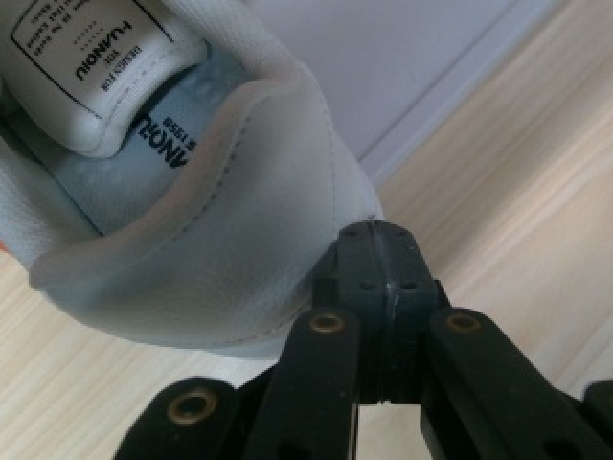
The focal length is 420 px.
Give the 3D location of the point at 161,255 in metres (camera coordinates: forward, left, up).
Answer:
(0.084, 0.028, -0.005)

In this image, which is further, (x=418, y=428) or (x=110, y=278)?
(x=418, y=428)

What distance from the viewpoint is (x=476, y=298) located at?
15.2 centimetres

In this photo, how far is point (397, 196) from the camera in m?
0.167

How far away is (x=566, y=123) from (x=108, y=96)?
16.2 cm

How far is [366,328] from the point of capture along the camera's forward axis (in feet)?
0.254

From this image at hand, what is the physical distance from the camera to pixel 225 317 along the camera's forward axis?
3.72 inches

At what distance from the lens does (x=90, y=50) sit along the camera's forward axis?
12.7 cm

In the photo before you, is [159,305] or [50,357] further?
[50,357]

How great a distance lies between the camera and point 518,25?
0.538 ft

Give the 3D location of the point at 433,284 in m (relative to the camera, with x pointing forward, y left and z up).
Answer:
(0.077, -0.024, -0.010)

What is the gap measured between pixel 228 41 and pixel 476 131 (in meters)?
0.108

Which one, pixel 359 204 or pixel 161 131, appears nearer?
pixel 359 204

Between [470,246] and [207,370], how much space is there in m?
0.115

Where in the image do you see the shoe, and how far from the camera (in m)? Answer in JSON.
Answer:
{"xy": [184, 192], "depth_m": 0.083}

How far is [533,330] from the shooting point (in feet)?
0.477

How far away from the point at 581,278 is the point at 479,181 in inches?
2.01

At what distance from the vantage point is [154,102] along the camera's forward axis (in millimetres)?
140
